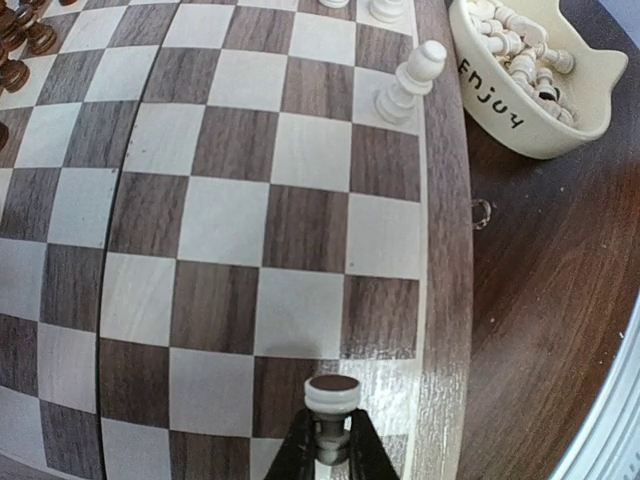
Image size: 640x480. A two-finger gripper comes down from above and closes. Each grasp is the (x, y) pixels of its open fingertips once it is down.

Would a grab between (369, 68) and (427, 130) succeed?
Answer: Yes

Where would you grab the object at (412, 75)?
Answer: [[391, 156], [409, 50]]

